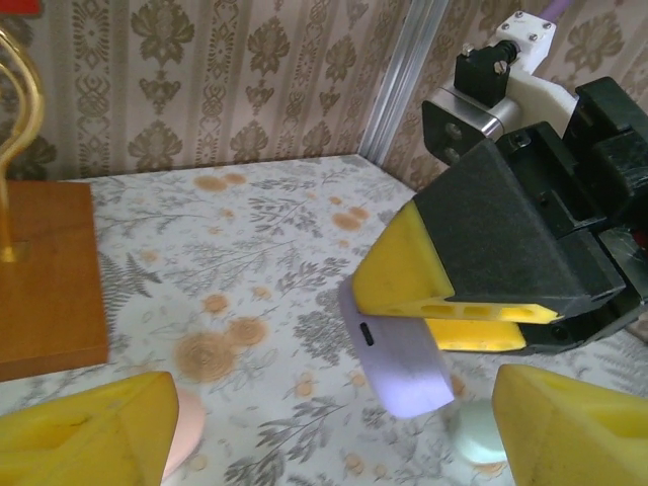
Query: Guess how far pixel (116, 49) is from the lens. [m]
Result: 0.396m
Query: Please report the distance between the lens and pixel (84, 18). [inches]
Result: 14.3in
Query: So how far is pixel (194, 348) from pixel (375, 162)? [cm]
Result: 58.2cm
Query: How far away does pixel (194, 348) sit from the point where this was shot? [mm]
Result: 297mm
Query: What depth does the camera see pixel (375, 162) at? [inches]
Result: 31.1in
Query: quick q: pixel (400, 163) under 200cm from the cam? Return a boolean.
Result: True
